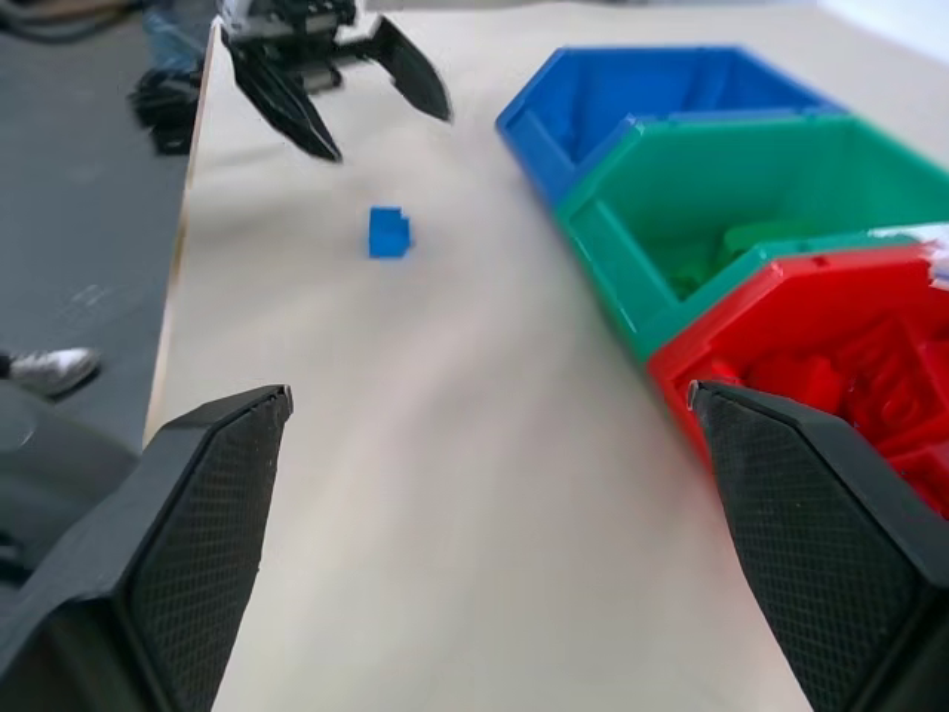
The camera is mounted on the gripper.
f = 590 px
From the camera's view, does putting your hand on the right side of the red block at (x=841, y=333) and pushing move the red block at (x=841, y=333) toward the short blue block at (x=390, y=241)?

yes

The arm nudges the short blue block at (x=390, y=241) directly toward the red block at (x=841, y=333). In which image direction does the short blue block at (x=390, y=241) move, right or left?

right

